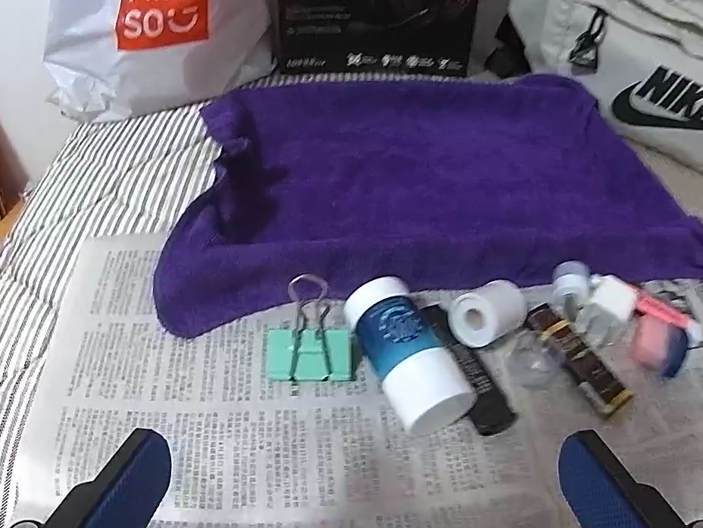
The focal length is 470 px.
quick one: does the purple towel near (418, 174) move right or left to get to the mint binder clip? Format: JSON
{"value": "left"}

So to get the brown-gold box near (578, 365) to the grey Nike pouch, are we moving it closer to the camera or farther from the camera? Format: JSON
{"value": "farther"}

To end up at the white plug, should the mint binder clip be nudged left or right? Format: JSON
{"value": "right"}

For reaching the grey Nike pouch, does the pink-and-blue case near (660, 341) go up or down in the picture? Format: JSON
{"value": "up"}

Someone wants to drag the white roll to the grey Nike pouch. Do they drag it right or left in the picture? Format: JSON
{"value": "right"}

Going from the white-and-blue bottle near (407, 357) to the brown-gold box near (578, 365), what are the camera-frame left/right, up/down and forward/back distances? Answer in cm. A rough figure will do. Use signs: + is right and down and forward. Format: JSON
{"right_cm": 10, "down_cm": 1, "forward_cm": 2}

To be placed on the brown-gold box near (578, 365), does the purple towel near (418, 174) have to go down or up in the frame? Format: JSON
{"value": "down"}

